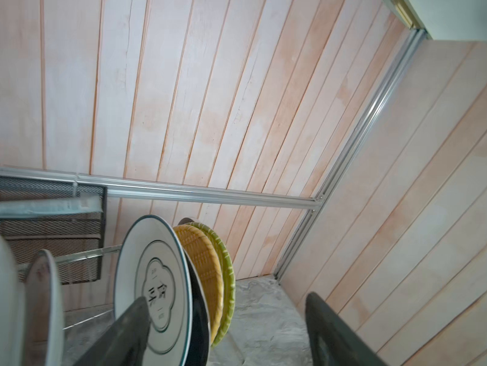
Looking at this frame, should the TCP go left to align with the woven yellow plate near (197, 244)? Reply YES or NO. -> YES
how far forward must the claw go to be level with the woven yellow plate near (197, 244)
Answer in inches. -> 7.0 inches
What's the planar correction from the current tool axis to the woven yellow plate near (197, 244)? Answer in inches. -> 1.8 inches to the left; 4.9 inches down
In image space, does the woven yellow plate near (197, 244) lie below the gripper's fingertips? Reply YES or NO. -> NO
